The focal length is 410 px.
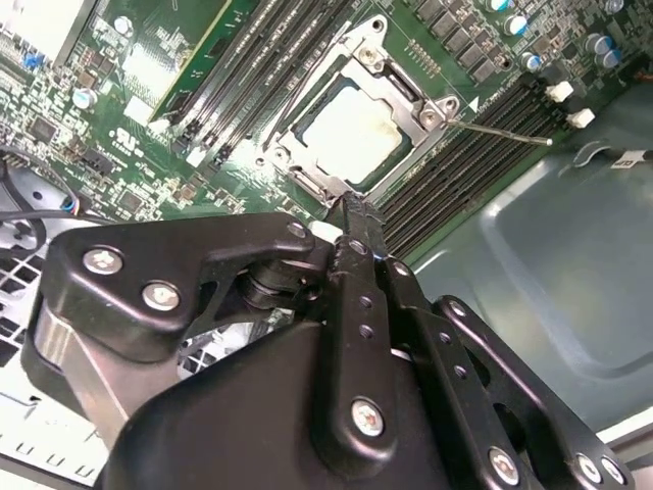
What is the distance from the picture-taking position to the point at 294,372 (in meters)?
0.07

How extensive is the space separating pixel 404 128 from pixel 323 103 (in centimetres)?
4.5

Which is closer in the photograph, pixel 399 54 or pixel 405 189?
pixel 399 54

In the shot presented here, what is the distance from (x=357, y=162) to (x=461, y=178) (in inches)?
2.47

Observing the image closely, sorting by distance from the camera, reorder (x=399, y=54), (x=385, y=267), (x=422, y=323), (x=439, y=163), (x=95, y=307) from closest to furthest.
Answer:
(x=95, y=307)
(x=422, y=323)
(x=385, y=267)
(x=399, y=54)
(x=439, y=163)

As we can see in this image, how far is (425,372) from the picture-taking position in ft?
0.28

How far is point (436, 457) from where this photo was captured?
70 millimetres

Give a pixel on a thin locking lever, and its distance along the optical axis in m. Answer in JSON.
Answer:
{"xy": [500, 132], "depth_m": 0.218}

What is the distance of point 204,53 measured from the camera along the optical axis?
0.18m

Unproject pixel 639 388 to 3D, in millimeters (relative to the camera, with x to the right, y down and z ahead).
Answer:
(100, 46, 127)

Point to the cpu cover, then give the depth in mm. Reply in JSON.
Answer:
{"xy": [307, 177], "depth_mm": 232}

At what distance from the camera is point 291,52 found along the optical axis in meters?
0.20

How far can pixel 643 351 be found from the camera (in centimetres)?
13.7

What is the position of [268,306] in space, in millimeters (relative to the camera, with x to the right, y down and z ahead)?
(-15, 17, 108)

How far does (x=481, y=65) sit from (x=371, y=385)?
186 millimetres

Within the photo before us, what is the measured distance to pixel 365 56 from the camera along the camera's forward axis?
19.9 cm

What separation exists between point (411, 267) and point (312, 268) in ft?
0.55

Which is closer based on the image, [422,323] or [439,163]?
[422,323]

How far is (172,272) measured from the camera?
75 mm
